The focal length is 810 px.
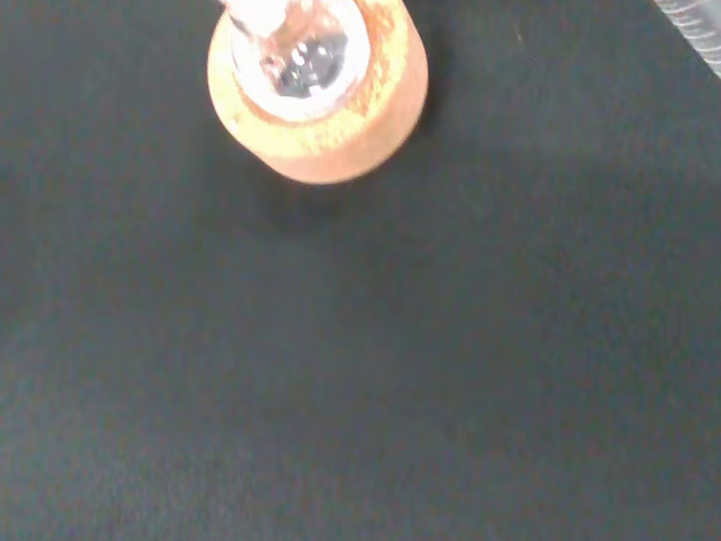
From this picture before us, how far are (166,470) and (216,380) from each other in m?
0.040

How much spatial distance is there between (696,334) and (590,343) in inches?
1.32

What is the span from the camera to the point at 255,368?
320 mm

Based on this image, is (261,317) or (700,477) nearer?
(700,477)

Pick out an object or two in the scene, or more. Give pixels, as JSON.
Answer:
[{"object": "cork ring", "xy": [319, 71]}]

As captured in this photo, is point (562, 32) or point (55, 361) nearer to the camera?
point (562, 32)

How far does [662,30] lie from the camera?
29.9 centimetres

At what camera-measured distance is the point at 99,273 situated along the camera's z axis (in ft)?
1.147

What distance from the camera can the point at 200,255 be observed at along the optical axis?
1.106 ft

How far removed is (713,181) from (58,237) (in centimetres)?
26.6

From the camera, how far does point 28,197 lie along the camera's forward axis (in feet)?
1.210

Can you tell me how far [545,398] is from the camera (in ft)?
0.937

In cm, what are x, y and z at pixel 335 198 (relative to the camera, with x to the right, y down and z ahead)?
(-1.0, -2.9, 32.4)

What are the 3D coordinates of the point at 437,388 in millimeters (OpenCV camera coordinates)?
(28, 43, 297)

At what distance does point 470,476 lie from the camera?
0.288 meters

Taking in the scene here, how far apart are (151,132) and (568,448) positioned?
0.216 meters

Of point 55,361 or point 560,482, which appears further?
point 55,361

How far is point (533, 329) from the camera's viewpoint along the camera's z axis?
0.292 m
